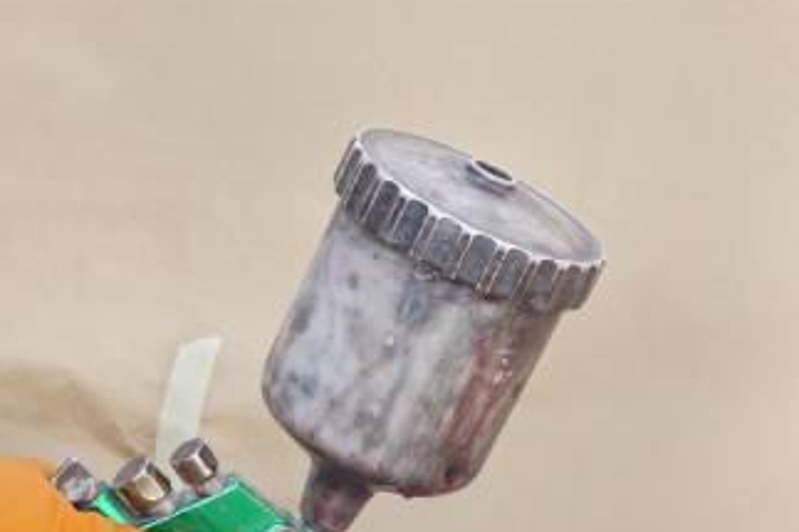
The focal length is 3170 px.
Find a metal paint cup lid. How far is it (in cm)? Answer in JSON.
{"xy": [468, 221], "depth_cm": 107.3}
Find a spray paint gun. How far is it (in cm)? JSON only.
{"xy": [347, 399], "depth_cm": 109.9}
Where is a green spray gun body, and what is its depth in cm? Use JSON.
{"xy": [211, 525], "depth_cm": 115.3}
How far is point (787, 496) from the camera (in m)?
1.258
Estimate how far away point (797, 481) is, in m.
1.261
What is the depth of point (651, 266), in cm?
132.5
